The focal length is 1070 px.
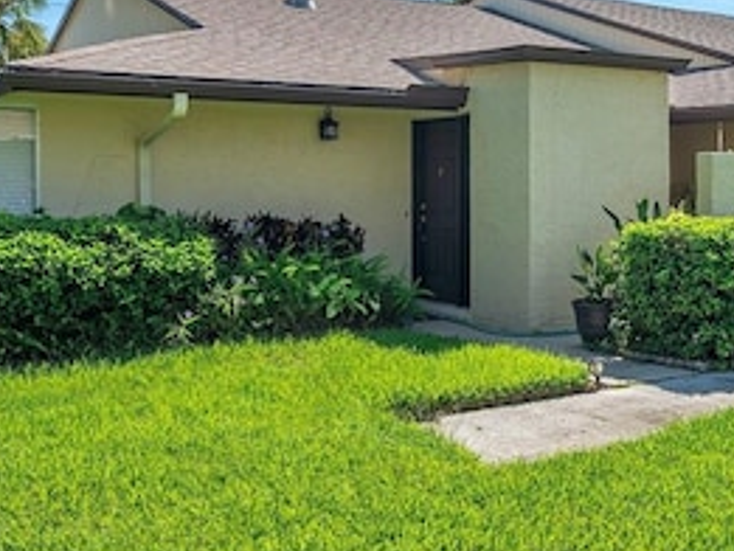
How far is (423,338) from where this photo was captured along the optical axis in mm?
10437

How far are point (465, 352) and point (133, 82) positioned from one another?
165 inches

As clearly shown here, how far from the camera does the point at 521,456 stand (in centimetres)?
653

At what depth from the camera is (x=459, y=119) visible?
12.6 metres

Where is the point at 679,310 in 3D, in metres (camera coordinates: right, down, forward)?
(2.85, 0.33, 9.50)

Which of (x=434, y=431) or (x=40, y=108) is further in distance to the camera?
(x=40, y=108)

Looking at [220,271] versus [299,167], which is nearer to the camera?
[220,271]

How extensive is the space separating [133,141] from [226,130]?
996 mm

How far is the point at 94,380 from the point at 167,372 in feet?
1.78

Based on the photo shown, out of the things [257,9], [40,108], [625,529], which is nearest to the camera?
[625,529]

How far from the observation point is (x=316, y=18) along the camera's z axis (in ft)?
49.6

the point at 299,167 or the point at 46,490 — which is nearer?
the point at 46,490

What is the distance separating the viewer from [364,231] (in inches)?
522

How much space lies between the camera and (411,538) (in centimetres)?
503

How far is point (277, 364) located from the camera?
926 cm

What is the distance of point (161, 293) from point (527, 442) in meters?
4.25

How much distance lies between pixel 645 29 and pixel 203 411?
11.9 metres

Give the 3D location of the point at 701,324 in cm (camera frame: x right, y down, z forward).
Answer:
(303, 46, 939)

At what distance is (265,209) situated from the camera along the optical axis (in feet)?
41.6

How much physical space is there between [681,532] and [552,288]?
655 centimetres

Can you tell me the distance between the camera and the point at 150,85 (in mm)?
10718

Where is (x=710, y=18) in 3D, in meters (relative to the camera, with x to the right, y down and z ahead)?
(6.69, -5.04, 19.84)

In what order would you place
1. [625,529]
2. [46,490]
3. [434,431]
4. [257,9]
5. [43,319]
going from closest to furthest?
[625,529], [46,490], [434,431], [43,319], [257,9]
